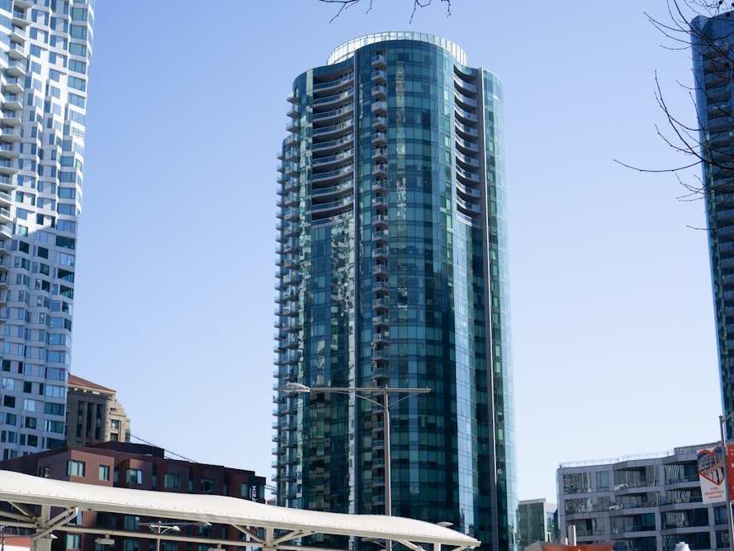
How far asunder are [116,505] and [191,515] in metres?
1.95

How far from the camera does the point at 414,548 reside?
108ft

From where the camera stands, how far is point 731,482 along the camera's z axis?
58.4 metres

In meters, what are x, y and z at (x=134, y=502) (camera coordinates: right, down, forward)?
(-5.58, 5.46, 27.52)

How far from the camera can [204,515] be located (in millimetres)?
28353

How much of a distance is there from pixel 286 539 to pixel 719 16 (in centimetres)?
2362

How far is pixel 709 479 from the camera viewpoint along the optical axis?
47.2 metres

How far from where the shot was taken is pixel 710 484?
4716 centimetres

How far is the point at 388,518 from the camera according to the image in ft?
116

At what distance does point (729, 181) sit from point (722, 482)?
39.4m

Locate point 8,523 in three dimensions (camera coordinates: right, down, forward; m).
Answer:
(-8.70, 6.01, 27.82)

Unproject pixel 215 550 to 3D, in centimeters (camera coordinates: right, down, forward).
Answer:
(-412, 746, 3104)

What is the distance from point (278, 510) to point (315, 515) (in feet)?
3.44

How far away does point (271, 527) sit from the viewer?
97.7 ft

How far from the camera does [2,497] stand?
25222 millimetres

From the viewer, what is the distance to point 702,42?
10.2 metres
